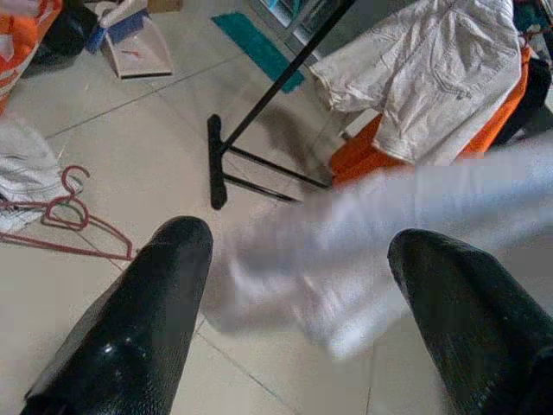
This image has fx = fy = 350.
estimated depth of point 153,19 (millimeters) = 1329
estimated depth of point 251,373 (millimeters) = 836
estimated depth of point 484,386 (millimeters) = 63
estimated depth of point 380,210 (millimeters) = 142
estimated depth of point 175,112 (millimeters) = 1130
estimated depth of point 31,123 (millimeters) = 804
